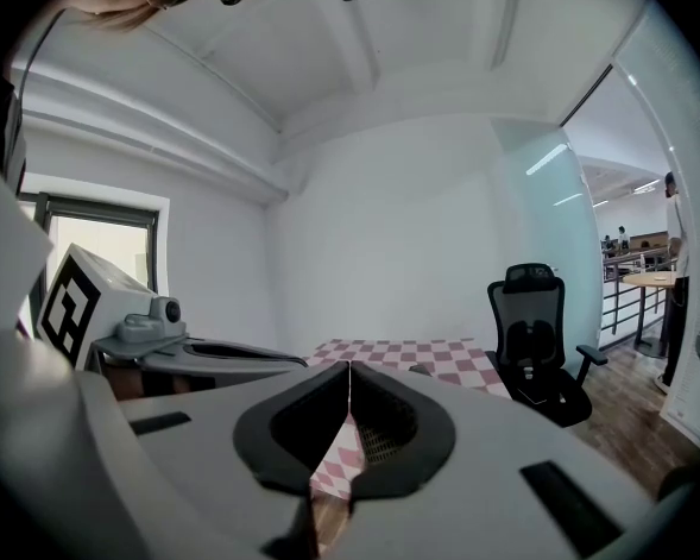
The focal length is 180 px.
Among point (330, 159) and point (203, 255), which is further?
point (330, 159)

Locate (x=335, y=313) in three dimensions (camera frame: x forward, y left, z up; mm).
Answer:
(1613, 129, -303)

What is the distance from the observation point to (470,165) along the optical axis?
1162 mm

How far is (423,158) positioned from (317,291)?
4.973 ft

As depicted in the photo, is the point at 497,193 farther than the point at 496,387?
Yes

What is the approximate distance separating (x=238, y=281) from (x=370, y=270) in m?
1.165

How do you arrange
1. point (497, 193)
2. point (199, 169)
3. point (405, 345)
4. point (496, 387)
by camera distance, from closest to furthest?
point (496, 387), point (405, 345), point (199, 169), point (497, 193)

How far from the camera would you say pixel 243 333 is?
1.428 meters

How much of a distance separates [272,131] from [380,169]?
1.618 metres

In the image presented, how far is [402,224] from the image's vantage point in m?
1.386

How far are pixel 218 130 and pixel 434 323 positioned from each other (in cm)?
254.6

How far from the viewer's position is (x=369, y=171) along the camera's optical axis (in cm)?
143.0

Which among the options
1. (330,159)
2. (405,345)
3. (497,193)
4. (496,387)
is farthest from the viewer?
(330,159)

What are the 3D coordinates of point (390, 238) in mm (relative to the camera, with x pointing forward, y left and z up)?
(1424, -331, 339)

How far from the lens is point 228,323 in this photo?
1.308 metres

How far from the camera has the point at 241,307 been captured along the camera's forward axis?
57.15 inches

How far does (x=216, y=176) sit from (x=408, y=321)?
75.60 inches

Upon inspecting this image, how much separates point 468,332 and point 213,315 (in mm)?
2008

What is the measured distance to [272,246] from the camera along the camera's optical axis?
1793 millimetres

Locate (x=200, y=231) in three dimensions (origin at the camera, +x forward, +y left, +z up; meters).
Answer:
(1.111, 1.151, 0.363)

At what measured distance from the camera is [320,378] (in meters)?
0.085

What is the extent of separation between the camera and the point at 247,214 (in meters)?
1.568
